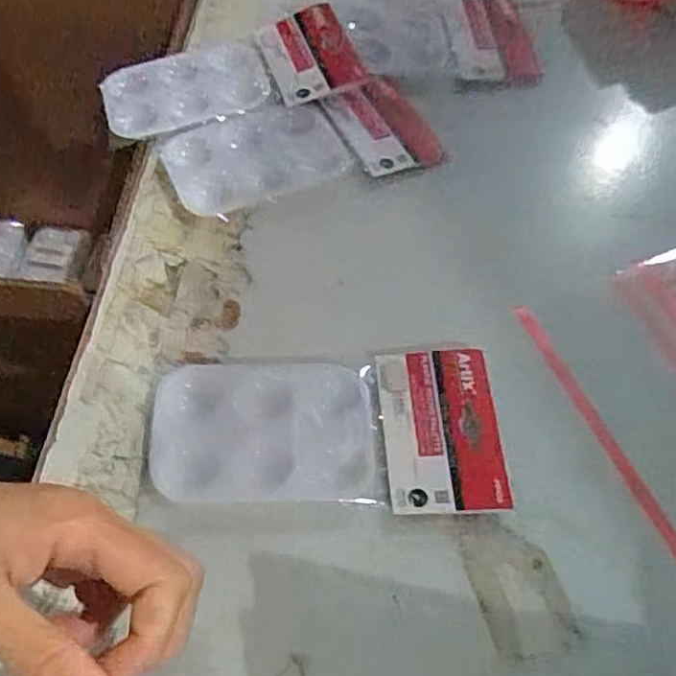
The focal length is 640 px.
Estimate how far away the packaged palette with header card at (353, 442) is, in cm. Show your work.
Opposite edges: (146, 446), (498, 428)
Real size ≈ 20.1 cm
Size in the image = √((498 − 146)² + (446 − 428)²) = 352 px
Depth = focal length × real size / size in the image = 640 × 20.1 / 352 = 36.5 cm
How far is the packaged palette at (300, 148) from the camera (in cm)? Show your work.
Opposite edges: (168, 183), (424, 119)
Real size ≈ 19.2 cm
Size in the image = √((424 − 168)² + (183 − 119)²) = 264 px
Depth = focal length × real size / size in the image = 640 × 19.2 / 264 = 46.5 cm
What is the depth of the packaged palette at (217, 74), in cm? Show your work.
Opposite edges: (105, 122), (350, 38)
Real size ≈ 19.9 cm
Size in the image = √((350 − 105)² + (122 − 38)²) = 259 px
Depth = focal length × real size / size in the image = 640 × 19.9 / 259 = 49.2 cm
